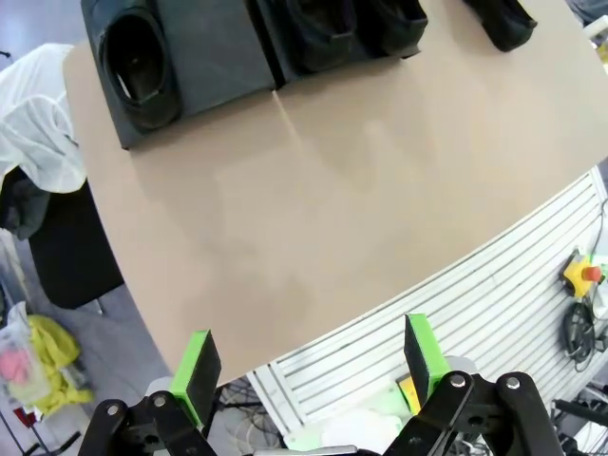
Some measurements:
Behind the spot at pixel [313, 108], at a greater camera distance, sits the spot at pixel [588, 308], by 19 cm.
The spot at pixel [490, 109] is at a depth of 53 cm.
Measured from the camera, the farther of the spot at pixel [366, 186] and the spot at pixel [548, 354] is the spot at pixel [548, 354].
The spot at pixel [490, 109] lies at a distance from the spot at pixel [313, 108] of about 32 cm.
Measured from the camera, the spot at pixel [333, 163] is 48 cm away.
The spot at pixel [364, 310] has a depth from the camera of 48 cm.
